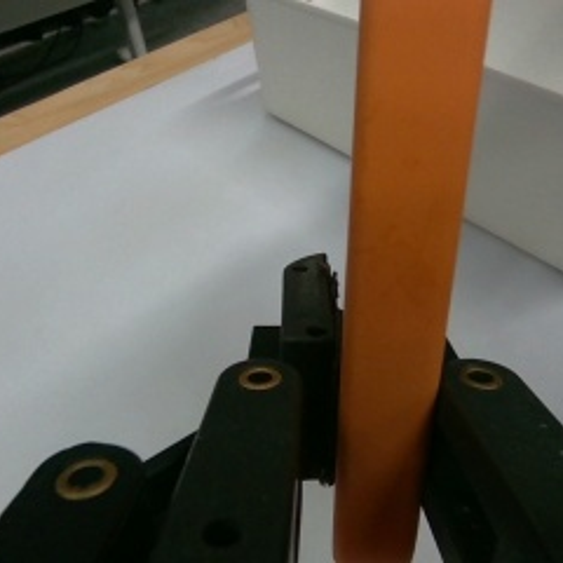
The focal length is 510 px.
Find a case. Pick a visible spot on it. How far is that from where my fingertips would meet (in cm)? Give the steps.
Where the fingertips would meet: at (336, 315), depth ≈ 11.4 cm
Case: at (411, 177), depth ≈ 6.1 cm
Ahead = object depth - fingertip depth = 6.1 - 11.4 = -5.3 cm
Right of the fingertips ≈ 0.5 cm
Down from the fingertips ≈ -2.0 cm
Distance = sqrt(ahead^2 + right^2 + down^2) = sqrt((-5.3)^2 + 0.5^2 + (-2.0)^2) = 5.7 cm
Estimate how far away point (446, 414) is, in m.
0.071
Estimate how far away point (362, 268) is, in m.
0.066
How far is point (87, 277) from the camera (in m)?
0.284
